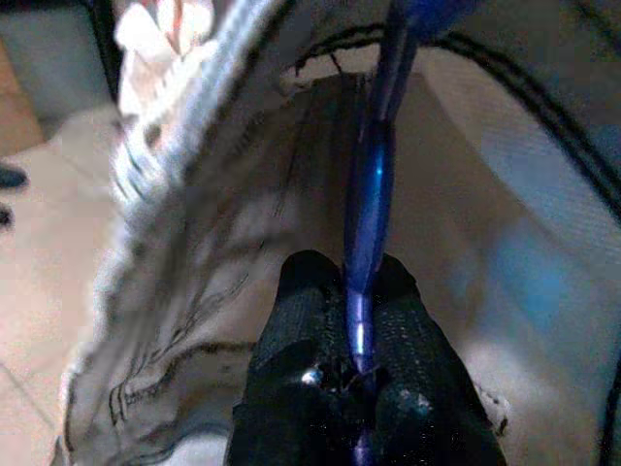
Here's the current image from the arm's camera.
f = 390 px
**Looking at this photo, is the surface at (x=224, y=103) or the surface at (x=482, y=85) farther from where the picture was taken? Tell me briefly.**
The surface at (x=482, y=85), I'd say.

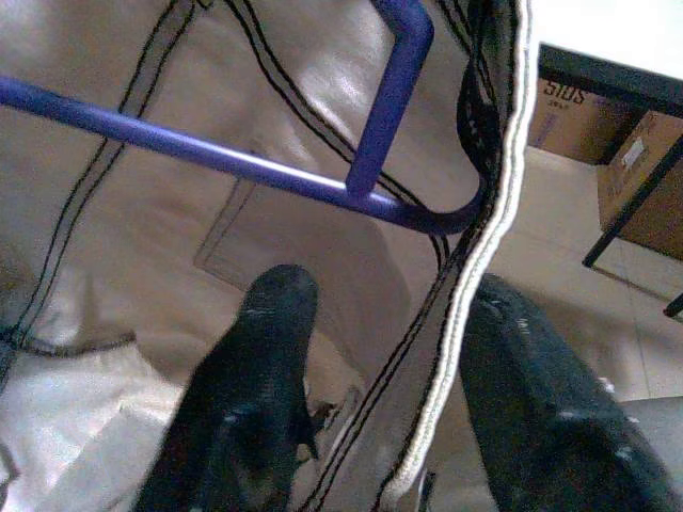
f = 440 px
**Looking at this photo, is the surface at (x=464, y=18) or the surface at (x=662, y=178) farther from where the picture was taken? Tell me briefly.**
The surface at (x=662, y=178), I'd say.

